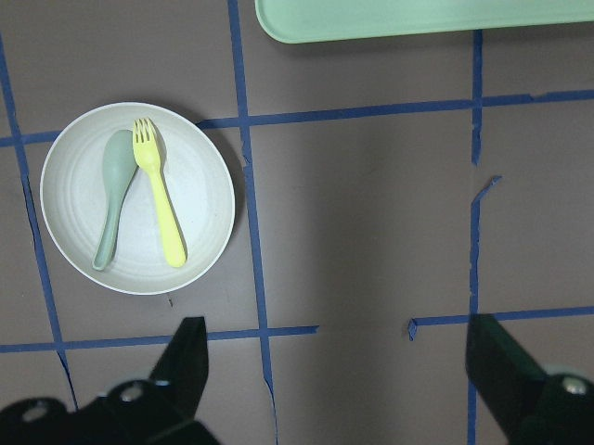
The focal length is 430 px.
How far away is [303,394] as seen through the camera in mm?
517

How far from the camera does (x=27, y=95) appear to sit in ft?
1.455

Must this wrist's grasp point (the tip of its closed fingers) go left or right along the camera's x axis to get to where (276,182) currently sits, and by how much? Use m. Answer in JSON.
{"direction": "left", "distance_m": 0.042}

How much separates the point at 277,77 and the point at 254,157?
3.30 inches

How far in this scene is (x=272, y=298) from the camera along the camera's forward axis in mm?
491

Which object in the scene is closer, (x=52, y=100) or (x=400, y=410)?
(x=52, y=100)

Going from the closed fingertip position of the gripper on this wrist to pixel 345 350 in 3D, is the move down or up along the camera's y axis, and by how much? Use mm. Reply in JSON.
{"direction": "down", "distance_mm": 113}

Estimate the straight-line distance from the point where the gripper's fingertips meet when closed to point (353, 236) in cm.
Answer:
31.8

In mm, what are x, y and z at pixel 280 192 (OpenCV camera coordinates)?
(-25, -31, 464)

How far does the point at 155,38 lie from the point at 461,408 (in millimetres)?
536

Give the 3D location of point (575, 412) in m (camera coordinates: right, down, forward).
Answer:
(0.056, 0.040, 0.090)

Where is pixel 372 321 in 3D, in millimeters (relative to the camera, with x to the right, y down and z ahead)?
(78, 115, 496)

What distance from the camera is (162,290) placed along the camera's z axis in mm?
467

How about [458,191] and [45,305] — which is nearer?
[458,191]

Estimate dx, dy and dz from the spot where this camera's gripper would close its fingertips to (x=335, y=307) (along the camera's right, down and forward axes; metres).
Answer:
(0.024, 0.059, 0.333)

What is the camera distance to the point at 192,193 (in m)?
0.462

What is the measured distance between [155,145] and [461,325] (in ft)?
1.276

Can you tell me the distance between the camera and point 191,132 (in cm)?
43.3

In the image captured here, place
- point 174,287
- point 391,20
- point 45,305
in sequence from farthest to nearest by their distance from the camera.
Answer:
1. point 45,305
2. point 174,287
3. point 391,20

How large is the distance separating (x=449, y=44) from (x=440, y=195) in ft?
0.497

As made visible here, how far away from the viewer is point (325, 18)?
16.54 inches

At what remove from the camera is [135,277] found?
0.476 metres

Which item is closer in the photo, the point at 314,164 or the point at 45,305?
the point at 314,164

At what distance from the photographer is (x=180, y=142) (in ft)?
1.470

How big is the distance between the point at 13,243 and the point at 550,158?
0.588 m

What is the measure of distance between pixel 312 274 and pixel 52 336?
1.020 feet

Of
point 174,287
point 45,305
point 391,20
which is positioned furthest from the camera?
point 45,305
